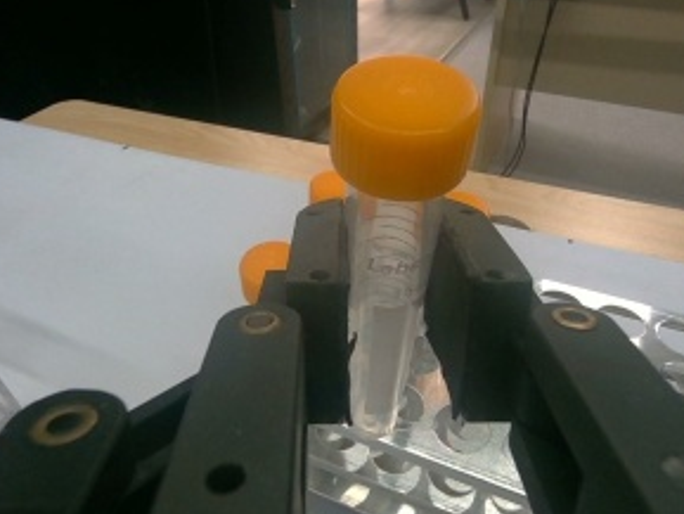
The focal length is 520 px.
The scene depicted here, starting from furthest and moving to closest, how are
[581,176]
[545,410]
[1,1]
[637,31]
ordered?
1. [581,176]
2. [637,31]
3. [1,1]
4. [545,410]

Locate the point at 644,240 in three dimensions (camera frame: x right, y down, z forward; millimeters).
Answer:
(233, -13, 390)

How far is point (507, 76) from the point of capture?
56.82 inches

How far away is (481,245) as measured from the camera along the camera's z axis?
8.4cm

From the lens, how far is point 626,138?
1941 millimetres

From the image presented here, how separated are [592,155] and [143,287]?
1.869 metres

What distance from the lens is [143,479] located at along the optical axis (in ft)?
0.204

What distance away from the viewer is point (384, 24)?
3.121m

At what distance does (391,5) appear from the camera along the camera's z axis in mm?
3446

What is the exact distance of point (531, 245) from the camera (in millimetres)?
359

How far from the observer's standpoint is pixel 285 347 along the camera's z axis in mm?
68

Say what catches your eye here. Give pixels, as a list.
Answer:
- metal rack [678, 342]

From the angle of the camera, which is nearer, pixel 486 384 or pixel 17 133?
pixel 486 384

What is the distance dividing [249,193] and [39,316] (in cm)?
17.5

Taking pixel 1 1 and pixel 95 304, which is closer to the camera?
pixel 95 304

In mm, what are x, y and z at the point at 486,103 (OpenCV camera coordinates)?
(435, -463, 1531)

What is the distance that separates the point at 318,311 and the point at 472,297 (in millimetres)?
23

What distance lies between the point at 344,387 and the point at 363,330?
14 millimetres
